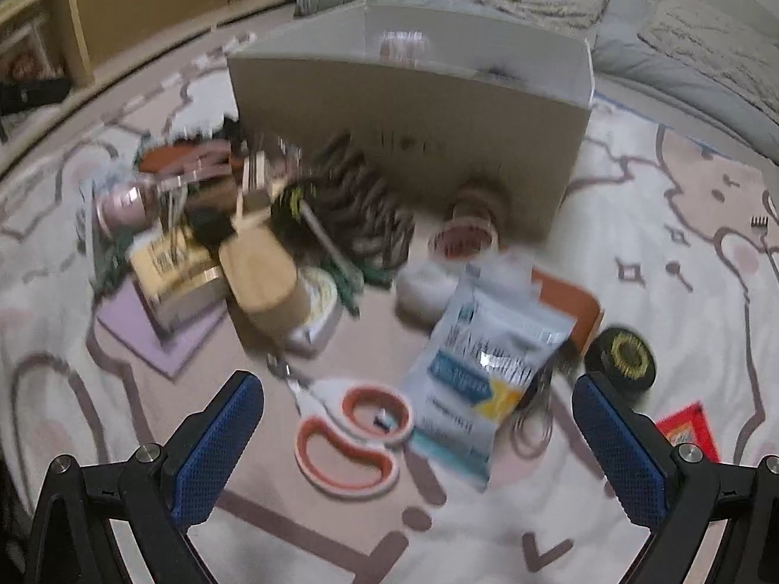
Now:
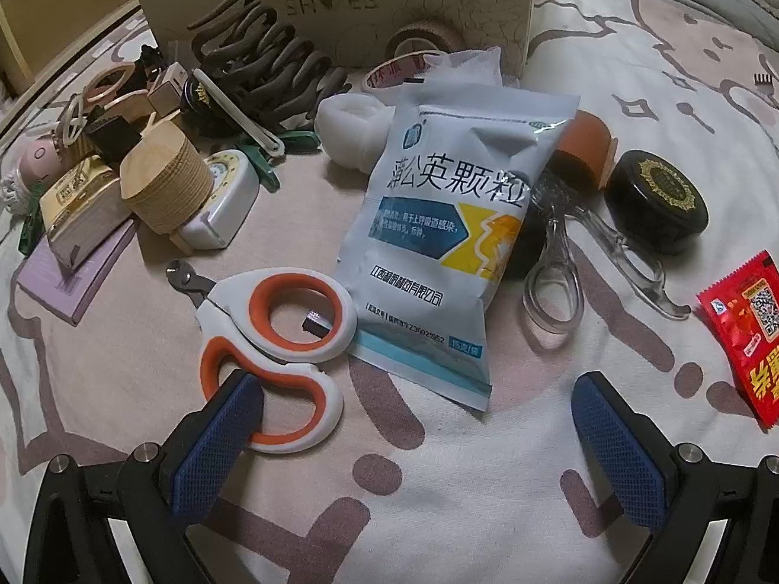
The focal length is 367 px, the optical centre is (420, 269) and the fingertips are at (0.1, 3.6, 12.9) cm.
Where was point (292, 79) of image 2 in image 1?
[373, 223]
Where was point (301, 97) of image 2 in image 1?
[379, 240]
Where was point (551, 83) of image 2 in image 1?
[568, 244]
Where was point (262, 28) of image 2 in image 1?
[353, 175]
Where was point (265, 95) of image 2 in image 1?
[349, 230]
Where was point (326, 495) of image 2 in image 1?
[383, 529]
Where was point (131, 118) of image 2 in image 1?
[225, 208]
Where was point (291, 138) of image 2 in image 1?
[369, 274]
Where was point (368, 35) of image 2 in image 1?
[434, 179]
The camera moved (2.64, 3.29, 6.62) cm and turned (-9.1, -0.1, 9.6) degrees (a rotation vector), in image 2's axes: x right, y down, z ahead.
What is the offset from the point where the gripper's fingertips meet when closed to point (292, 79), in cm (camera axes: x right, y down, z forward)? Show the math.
In image 1: (373, 223)
Lens distortion: too large to triangulate
Estimated depth ≈ 15.2 cm
Right of the camera ≈ -6.1 cm
Down from the camera ≈ -9.1 cm
From the fingertips = (right, down, depth) − fingertips = (-6.1, -9.1, 15.2) − (0.1, 3.6, 12.9) = (-6.2, -12.7, 2.3) cm
Would the fingertips close on that exact spot? no
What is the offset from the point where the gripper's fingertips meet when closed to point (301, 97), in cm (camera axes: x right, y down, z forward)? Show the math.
In image 1: (379, 240)
Lens distortion: too large to triangulate
Estimated depth ≈ 15.2 cm
Right of the camera ≈ -5.6 cm
Down from the camera ≈ -8.1 cm
From the fingertips = (right, down, depth) − fingertips = (-5.6, -8.1, 15.2) − (0.1, 3.6, 12.9) = (-5.7, -11.7, 2.3) cm
Would the fingertips close on that exact spot? no
